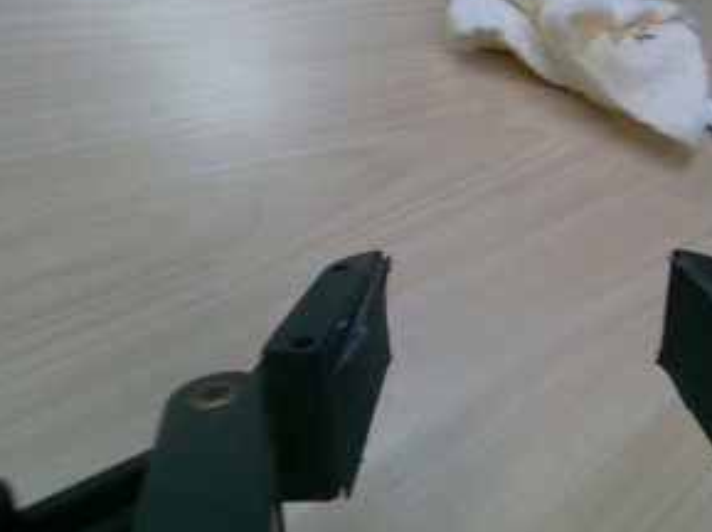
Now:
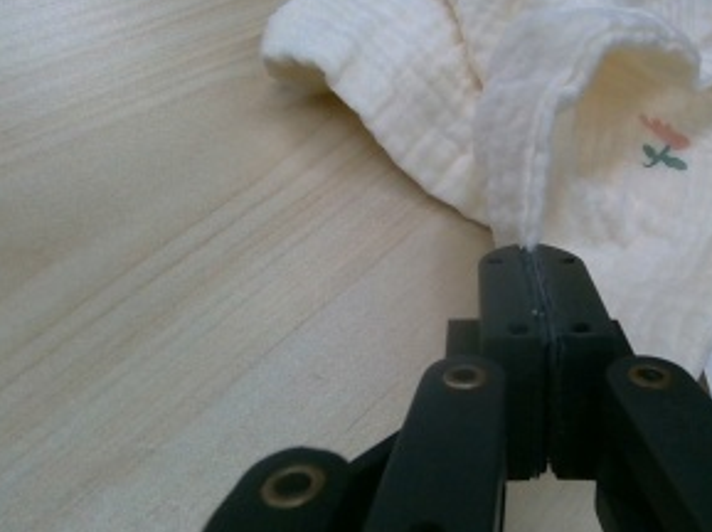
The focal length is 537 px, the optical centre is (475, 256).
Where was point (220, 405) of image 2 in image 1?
[478, 263]
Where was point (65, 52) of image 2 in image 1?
[400, 81]
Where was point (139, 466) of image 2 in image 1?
[440, 278]
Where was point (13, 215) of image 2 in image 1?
[380, 153]
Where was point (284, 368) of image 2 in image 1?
[511, 256]
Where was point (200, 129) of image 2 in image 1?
[467, 131]
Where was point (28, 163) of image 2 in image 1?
[385, 130]
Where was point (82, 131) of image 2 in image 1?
[409, 120]
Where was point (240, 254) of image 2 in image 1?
[488, 196]
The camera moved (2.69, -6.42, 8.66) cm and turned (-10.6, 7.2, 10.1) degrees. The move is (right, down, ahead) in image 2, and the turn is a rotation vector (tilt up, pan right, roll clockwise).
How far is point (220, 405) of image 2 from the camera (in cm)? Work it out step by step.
Same point in image 1: (478, 263)
Lens distortion: small
Corrected for the turn = (478, 263) rotated by (10.6, -7.2, -10.1) degrees = (402, 168)
Shift in y = 168 - 405 = -237 px
Pixels from centre = 168 - 256 = -88 px
Depth = (focal length × move down - pixels from centre × move ahead) / shift = (537 × (-6.42) - (-88) × 8.66) / (-237) = (-3447.54 - (-762.08)) / (-237) = -2685.46 / (-237) = 11.3 cm
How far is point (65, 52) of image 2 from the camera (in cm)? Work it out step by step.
Same point in image 1: (400, 81)
Lens distortion: small
Corrected for the turn = (400, 81) rotated by (10.6, -7.2, -10.1) degrees = (278, -20)
Shift in x = 278 - 65 = 213 px
Pixels from centre = 278 - 475 = -197 px
Depth = (focal length × move right - pixels from centre × move ahead) / shift = (537 × 2.69 - (-197) × 8.66) / 213 = (1444.53 - (-1706.02)) / 213 = 3150.55 / 213 = 14.8 cm
